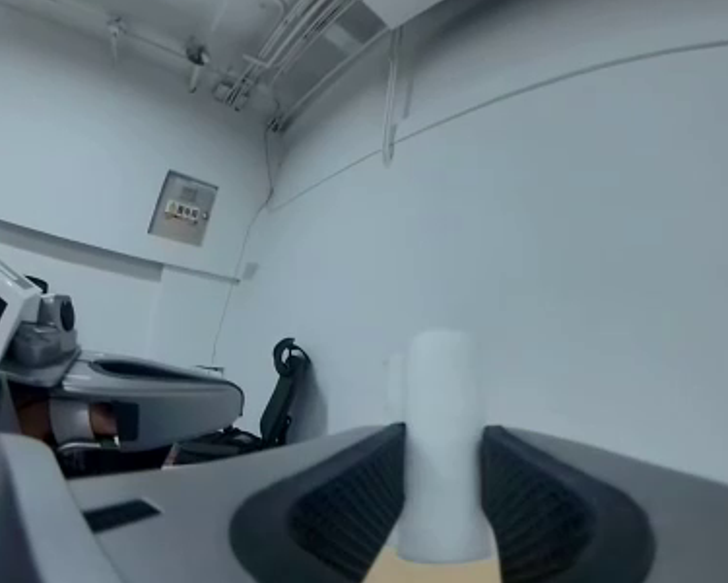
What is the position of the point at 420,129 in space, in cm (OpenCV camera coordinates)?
(23.6, -77.8, 128.0)

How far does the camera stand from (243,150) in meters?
2.69

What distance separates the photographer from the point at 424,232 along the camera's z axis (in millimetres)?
1114

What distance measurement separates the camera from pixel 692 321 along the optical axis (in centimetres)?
38.7

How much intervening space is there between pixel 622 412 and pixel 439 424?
717mm

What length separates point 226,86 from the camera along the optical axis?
7.787ft

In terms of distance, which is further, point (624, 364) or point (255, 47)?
point (255, 47)

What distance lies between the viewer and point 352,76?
2.05m

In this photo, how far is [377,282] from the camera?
127.3 centimetres

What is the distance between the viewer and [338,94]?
7.087 ft

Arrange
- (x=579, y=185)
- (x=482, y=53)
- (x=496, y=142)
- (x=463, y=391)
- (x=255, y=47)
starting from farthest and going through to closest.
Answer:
(x=255, y=47), (x=482, y=53), (x=496, y=142), (x=579, y=185), (x=463, y=391)

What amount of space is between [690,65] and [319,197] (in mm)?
1954

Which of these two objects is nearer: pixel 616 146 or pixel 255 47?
pixel 616 146

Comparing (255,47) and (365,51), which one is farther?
(255,47)

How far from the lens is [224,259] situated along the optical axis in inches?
104.76

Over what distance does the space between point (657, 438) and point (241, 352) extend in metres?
2.59

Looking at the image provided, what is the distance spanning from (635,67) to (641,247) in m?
0.65

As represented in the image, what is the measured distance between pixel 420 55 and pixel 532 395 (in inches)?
75.70

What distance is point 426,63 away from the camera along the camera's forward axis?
141.3 centimetres

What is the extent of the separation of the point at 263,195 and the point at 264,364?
1.62m

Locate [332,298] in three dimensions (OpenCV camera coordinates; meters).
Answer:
(-0.158, 0.035, 1.523)

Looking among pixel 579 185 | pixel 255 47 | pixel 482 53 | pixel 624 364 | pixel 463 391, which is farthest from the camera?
pixel 255 47

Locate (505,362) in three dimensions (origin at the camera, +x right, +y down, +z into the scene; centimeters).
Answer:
(39.4, 20.8, 75.5)
